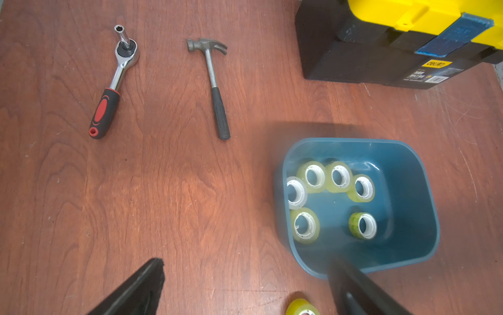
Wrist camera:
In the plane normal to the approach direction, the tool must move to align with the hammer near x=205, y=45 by 7.2 centimetres left and 11.8 centimetres up.
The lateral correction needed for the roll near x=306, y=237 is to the right.
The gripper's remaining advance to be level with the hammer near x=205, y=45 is 28.7 centimetres.
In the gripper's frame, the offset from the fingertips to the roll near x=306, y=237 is 8.9 centimetres right, 13.0 centimetres down and 12.9 centimetres forward.
